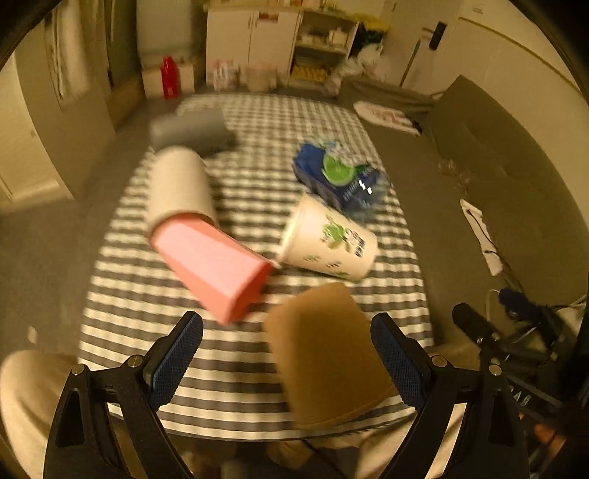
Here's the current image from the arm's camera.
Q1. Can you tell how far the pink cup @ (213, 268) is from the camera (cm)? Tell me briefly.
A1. Around 16.1 centimeters.

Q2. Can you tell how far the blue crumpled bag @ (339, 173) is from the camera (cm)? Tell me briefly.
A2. Around 23.6 centimeters.

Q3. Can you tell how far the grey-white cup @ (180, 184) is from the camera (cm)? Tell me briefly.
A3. Around 18.6 centimeters.

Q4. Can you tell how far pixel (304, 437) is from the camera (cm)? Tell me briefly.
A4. Around 15.5 centimeters.

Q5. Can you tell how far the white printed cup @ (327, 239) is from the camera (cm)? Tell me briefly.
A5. Around 19.0 centimeters.

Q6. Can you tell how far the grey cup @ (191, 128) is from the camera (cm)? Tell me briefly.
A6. Around 24.8 centimeters.

